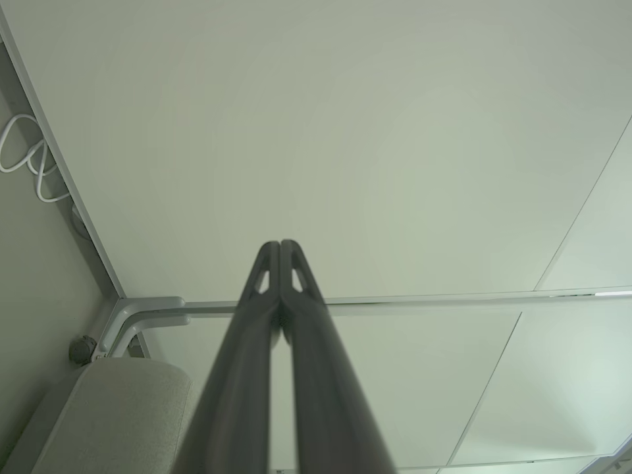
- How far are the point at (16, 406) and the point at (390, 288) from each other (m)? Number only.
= 0.864
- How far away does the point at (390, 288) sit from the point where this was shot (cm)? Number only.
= 87.7
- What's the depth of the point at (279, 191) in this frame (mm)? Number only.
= 709
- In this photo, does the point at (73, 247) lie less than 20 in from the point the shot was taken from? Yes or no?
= no
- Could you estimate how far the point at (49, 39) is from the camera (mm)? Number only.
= 498
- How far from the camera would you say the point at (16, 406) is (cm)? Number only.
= 57.1
